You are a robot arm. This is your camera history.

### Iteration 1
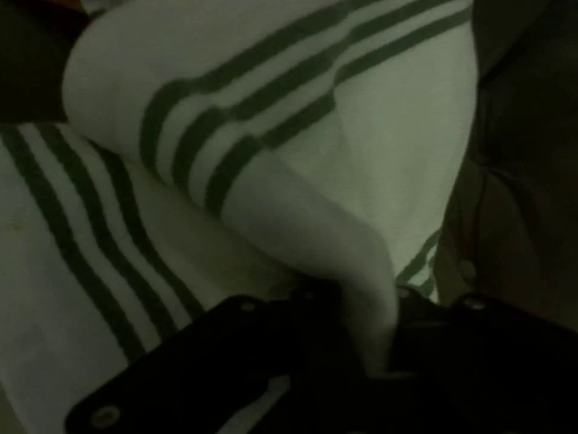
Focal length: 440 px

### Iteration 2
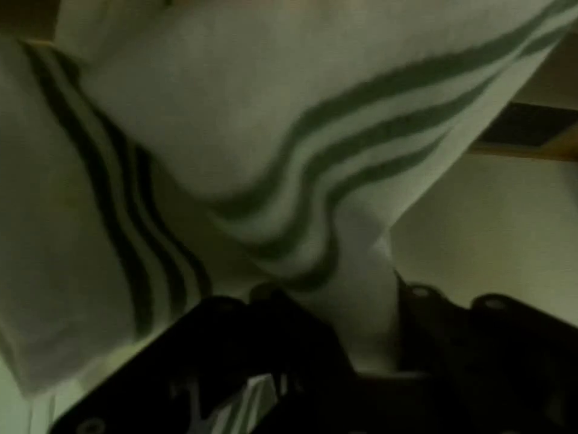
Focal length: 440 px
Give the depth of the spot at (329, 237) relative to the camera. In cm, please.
12.0
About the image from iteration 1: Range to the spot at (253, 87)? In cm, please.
13.7
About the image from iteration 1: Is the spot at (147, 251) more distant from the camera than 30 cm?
Nope.
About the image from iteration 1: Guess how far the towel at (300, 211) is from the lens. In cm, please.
12.7
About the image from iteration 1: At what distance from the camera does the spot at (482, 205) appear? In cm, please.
44.5
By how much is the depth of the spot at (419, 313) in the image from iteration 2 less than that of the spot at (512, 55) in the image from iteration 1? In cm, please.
37.4
